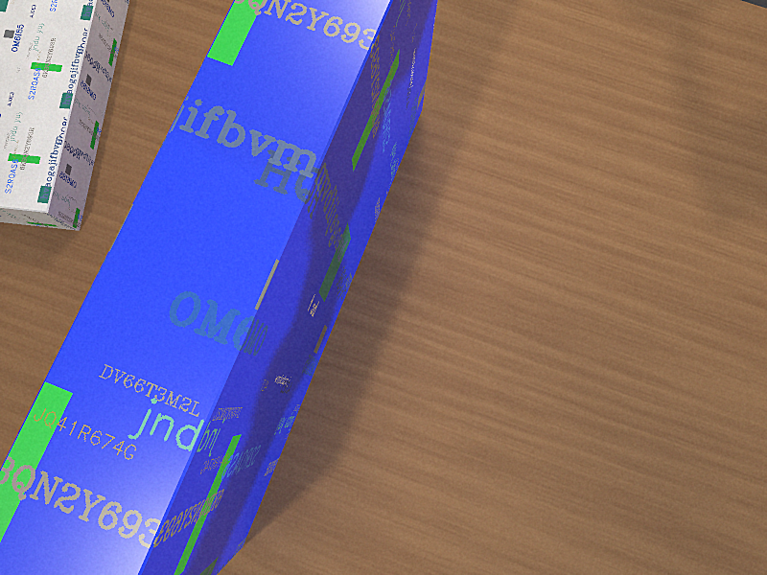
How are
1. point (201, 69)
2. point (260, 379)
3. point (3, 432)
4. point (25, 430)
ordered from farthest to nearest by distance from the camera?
point (3, 432) > point (260, 379) > point (201, 69) > point (25, 430)

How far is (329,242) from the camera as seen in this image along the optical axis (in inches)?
10.12

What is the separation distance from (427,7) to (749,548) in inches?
14.31

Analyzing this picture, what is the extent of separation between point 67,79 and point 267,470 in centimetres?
27.4

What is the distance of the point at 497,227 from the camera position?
0.393m

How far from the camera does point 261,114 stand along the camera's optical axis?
19.4 cm

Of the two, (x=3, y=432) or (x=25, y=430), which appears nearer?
(x=25, y=430)

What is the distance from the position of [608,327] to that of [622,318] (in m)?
0.011

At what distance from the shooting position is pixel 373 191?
32.8 cm

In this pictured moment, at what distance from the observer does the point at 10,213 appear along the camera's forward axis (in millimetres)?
364

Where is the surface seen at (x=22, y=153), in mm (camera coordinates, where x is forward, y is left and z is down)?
(360, 223, -83)

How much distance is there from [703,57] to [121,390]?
439 mm

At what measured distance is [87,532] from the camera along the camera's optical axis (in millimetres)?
169

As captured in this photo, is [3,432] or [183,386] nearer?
[183,386]

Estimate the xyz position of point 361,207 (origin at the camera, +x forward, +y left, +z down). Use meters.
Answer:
(0.309, 0.011, -0.042)

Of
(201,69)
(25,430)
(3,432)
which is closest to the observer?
(25,430)

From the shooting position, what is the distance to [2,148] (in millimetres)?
360

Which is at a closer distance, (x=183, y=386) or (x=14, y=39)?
(x=183, y=386)

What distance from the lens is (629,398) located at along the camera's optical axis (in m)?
0.372

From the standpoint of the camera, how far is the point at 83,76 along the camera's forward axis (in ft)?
1.233

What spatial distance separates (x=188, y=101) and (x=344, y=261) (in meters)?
0.142

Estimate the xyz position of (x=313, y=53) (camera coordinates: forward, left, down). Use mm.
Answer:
(198, 24, -80)

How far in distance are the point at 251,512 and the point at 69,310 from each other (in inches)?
7.04
